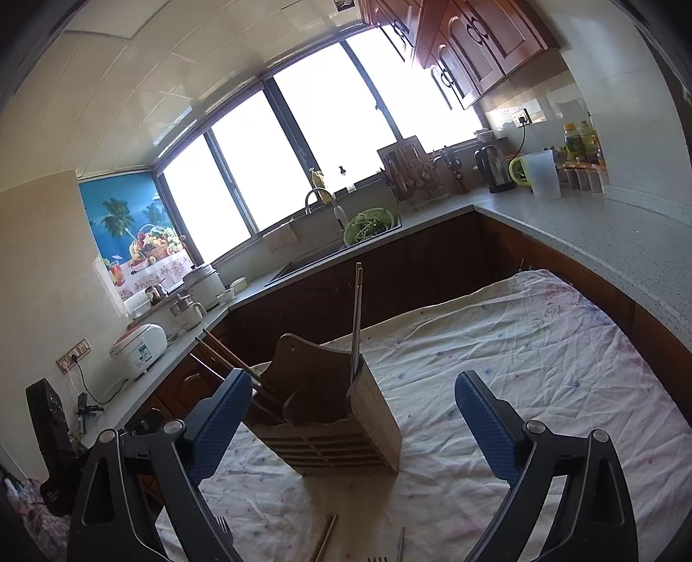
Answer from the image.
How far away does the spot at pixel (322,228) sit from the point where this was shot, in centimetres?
172.7
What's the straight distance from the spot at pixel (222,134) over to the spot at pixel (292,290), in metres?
1.569
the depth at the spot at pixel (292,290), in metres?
1.346
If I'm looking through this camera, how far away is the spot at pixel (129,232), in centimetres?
148.7
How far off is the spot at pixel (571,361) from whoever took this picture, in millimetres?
252
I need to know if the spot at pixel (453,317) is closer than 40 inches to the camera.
yes
